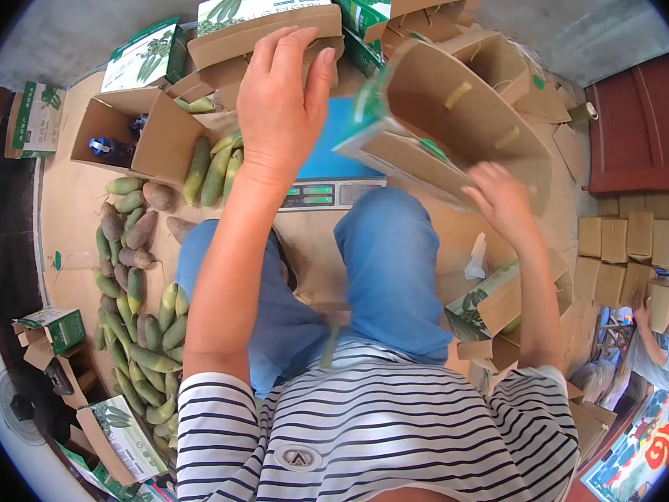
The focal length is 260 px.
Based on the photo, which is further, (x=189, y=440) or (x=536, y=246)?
(x=536, y=246)

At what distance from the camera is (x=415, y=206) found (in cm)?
32.8

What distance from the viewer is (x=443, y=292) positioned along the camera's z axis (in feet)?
2.64

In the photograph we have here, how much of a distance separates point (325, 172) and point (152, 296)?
28.71 inches

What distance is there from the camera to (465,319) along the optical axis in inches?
25.20

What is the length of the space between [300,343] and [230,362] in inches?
6.79

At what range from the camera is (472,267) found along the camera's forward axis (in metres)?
0.78

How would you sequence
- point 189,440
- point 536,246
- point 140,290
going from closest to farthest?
point 189,440, point 536,246, point 140,290

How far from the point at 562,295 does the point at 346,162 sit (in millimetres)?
771

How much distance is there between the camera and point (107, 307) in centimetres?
66.8

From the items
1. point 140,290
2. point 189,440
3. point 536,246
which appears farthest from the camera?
point 140,290

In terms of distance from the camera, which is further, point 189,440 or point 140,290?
point 140,290

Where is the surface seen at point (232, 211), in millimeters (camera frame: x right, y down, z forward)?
(-90, -34, 213)

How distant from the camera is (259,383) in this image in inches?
14.83

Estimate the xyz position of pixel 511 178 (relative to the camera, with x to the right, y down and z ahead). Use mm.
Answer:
(234, -96, 273)

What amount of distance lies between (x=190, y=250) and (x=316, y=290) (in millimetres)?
518

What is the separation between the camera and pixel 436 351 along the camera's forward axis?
1.353 ft

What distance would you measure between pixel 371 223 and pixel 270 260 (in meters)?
0.15

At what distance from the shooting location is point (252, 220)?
0.683ft

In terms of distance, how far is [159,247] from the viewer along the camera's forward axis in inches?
28.62

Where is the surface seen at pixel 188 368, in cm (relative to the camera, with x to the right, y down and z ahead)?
(-16.7, 13.5, 23.7)

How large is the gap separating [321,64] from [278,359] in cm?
37.0
